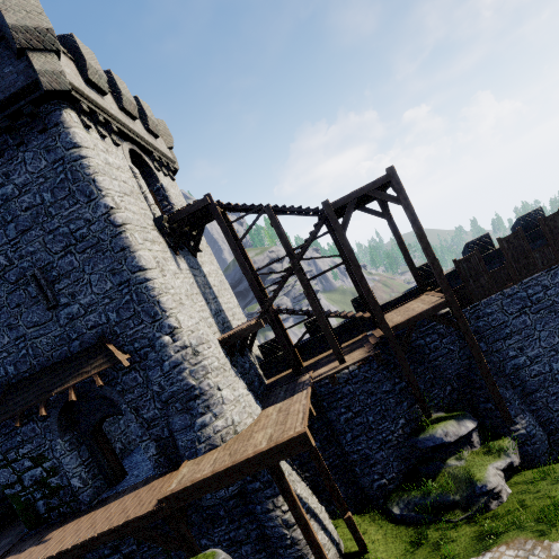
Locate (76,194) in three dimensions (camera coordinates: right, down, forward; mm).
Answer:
(-7390, -3026, 14031)

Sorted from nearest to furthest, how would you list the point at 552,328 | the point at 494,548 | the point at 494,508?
the point at 494,548
the point at 494,508
the point at 552,328

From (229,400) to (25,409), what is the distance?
24.6ft

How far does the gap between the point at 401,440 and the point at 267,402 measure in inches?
236

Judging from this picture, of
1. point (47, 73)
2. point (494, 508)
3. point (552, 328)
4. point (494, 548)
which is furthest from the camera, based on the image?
point (552, 328)

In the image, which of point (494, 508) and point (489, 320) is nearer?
point (494, 508)

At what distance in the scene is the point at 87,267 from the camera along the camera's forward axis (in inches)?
553

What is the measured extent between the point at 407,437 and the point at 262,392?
22.8 ft

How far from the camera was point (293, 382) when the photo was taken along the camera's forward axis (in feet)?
54.2

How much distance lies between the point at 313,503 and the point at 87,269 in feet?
40.0

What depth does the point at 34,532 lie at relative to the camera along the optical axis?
14.4 m

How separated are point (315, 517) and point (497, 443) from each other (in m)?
8.34

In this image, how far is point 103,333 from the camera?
14.0m

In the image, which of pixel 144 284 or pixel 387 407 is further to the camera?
pixel 387 407

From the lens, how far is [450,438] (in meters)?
13.8

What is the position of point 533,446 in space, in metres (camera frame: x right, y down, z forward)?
(10.78, 7.11, 14.07)

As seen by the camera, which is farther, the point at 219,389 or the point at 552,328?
the point at 552,328

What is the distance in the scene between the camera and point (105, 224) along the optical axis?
13.9m

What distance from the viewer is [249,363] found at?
18.5 m

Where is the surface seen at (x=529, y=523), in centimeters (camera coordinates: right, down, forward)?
(804, 786, 1048)

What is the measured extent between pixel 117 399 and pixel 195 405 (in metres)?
3.10

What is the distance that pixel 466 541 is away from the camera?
37.0 feet

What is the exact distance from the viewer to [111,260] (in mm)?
13921
